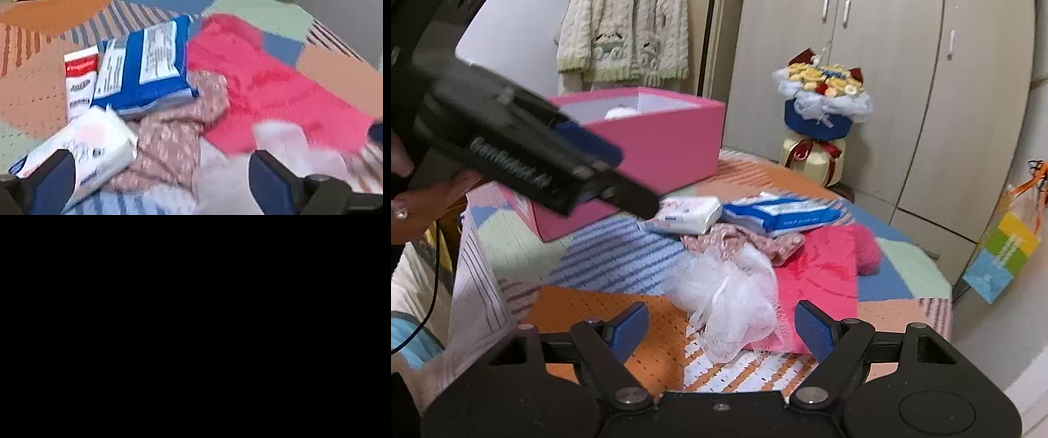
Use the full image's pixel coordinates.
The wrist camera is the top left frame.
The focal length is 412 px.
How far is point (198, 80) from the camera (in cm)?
31.3
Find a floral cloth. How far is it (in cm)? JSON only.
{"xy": [170, 141], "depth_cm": 26.6}
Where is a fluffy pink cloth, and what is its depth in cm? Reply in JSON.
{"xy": [269, 92], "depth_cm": 30.7}
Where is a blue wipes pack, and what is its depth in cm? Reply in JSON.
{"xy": [149, 69], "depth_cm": 30.7}
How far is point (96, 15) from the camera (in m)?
0.491
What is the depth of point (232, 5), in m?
0.497
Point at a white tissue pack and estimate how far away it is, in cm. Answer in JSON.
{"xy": [88, 146], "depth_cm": 25.5}
